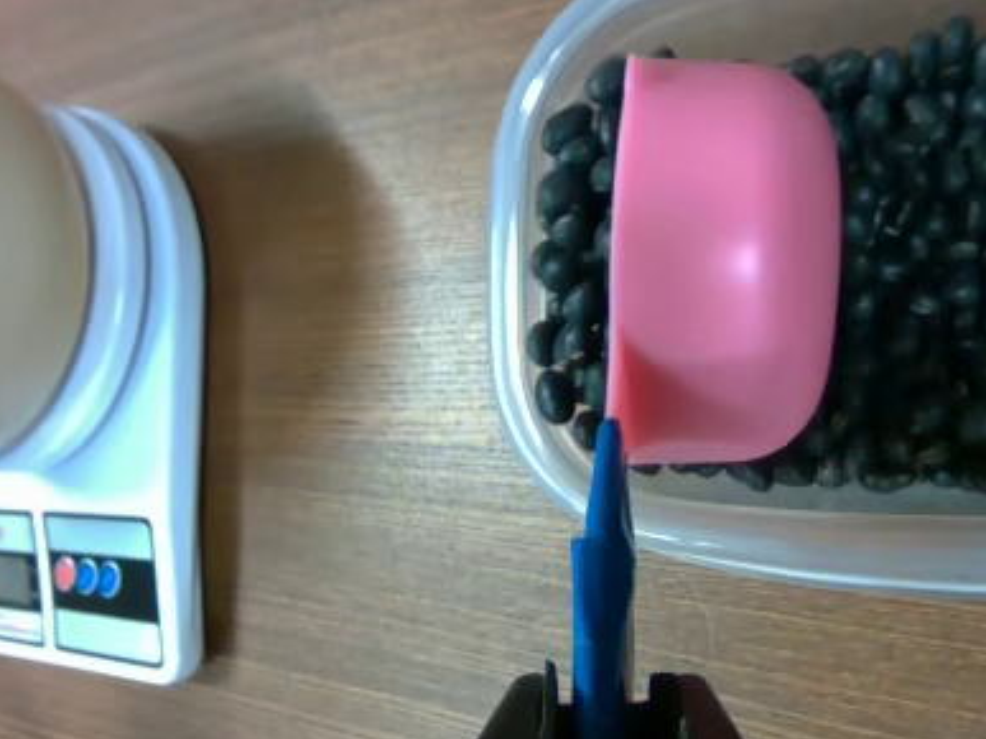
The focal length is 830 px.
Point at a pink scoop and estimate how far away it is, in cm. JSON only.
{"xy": [722, 289], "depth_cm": 12.7}
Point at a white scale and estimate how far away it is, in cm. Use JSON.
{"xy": [67, 518], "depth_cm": 31.3}
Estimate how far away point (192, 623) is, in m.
0.298
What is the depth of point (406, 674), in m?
0.267
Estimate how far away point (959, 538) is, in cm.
13.2
